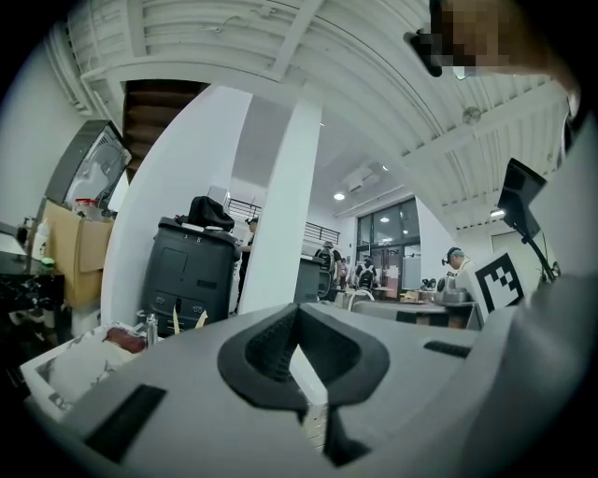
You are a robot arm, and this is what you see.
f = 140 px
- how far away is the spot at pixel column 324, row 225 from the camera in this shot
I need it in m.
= 6.74
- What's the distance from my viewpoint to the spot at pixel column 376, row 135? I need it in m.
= 1.27
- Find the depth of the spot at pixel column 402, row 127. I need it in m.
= 1.20
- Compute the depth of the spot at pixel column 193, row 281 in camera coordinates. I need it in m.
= 0.67
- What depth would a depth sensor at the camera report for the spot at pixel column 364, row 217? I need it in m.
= 6.80
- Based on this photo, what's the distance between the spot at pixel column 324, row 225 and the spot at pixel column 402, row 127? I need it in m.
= 5.59
